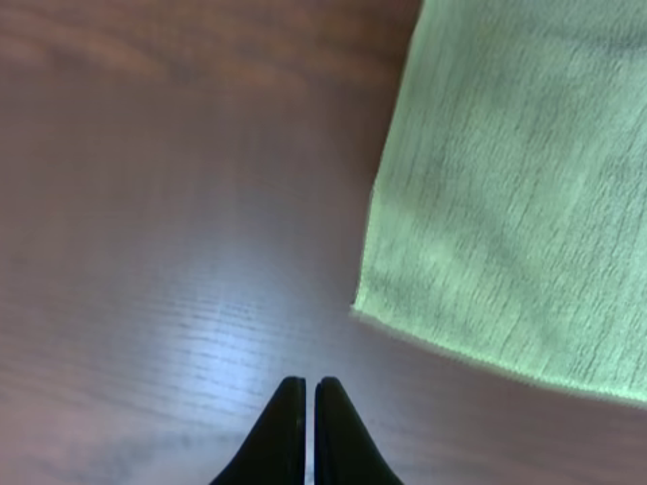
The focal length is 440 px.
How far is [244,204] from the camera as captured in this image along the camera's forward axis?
212 mm

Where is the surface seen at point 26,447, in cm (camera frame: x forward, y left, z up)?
(23.2, 16.4, -11.3)

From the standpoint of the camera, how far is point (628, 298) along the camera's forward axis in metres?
0.212

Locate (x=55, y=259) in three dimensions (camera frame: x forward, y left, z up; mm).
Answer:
(218, 137, -9)

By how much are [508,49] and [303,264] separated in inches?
5.37

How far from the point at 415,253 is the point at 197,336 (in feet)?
0.383

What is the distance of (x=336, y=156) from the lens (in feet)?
0.682

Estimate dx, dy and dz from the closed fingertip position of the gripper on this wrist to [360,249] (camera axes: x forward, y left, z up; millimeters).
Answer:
(118, -22, 30)

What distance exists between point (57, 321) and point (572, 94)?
0.902 ft

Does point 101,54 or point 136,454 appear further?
point 136,454

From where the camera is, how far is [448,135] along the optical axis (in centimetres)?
20.5

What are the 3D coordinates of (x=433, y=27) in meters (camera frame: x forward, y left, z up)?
(0.200, -0.050, 0.098)

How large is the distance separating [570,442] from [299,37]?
23.9 cm

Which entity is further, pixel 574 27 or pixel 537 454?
pixel 537 454

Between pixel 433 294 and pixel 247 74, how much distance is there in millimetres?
137

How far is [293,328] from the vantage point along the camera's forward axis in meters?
0.218

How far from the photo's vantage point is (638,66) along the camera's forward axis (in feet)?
0.655

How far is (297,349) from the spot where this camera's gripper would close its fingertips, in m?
0.127

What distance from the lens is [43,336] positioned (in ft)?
0.733

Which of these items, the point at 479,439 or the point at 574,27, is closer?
the point at 574,27

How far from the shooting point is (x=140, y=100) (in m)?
0.207

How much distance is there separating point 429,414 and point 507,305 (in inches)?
2.65

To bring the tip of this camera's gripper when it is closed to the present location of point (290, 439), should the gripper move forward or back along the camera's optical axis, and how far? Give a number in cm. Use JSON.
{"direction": "back", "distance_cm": 2.9}

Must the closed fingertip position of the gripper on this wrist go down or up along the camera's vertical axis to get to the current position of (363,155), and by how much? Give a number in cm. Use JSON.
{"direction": "up", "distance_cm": 7.5}

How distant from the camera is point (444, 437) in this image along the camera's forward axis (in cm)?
22.4
